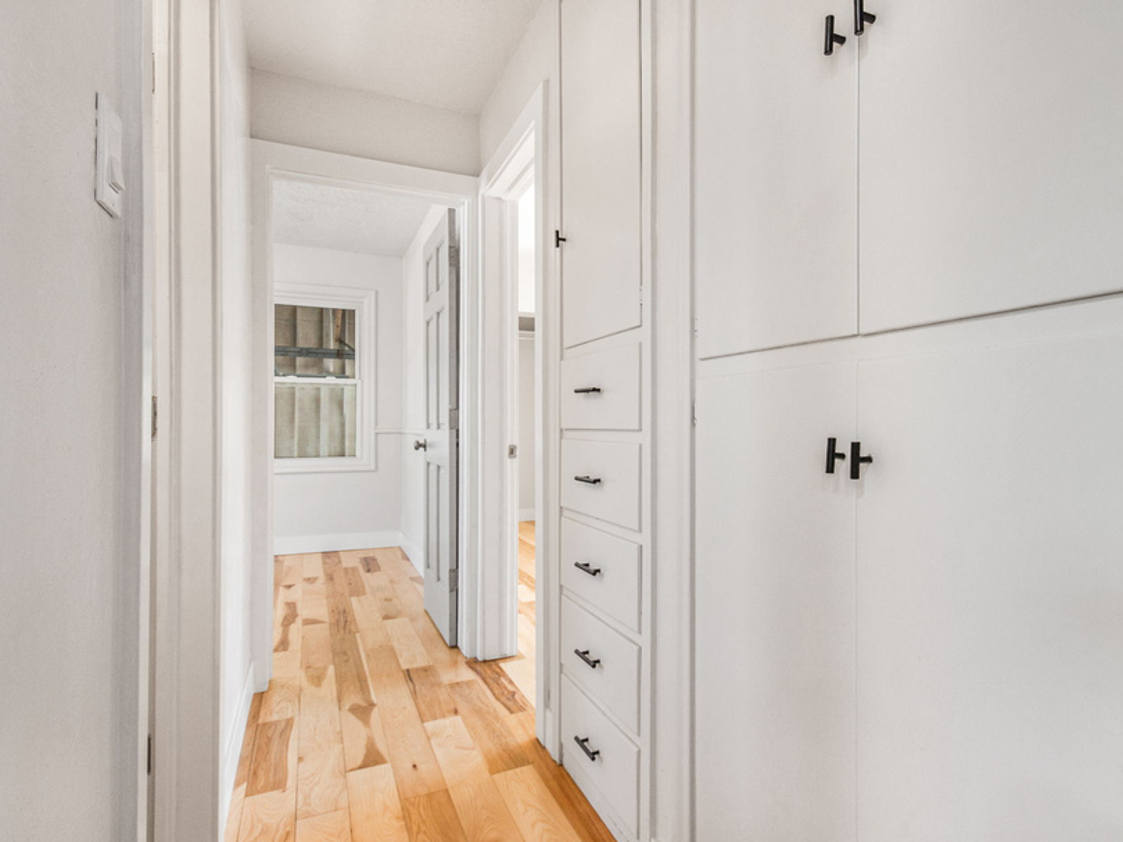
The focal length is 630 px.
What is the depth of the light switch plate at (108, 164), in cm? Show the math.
Opposite edges: (109, 101), (109, 215)
Real size ≈ 11.7 cm
Apparent size = 215 − 101 = 114 px
Depth = focal length × real size ÷ apparent size = 630 × 11.7 ÷ 114 = 64.7 cm
